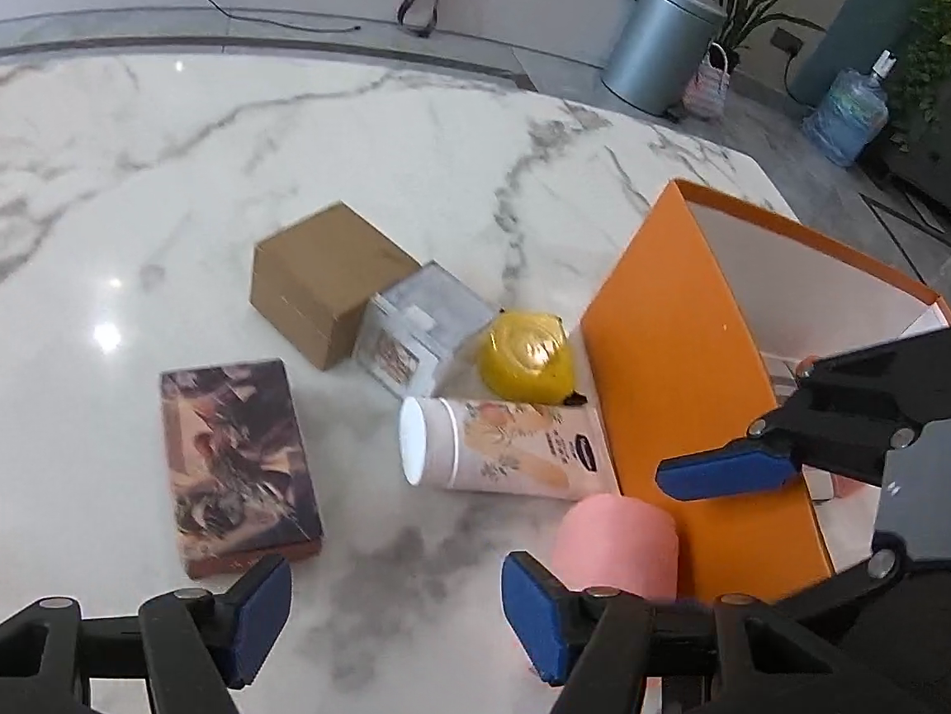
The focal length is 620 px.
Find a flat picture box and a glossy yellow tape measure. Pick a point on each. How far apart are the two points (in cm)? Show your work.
Flat picture box: pixel (235, 460), depth ≈ 24.3 cm
Glossy yellow tape measure: pixel (525, 356), depth ≈ 31.5 cm
Offset in the image plane ≈ 14.0 cm
Depth offset = 31.5 − 24.3 = 7.2 cm
Total distance = √(offset in the image plane² + depth offset²) = √(14.0² + 7.2²) = 15.7 cm
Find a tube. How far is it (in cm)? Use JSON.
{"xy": [493, 449], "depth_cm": 27.2}
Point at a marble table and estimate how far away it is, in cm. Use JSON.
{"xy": [6, 213], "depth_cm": 31.4}
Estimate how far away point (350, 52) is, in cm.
131.3
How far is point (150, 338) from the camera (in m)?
0.293
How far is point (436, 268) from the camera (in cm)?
29.7
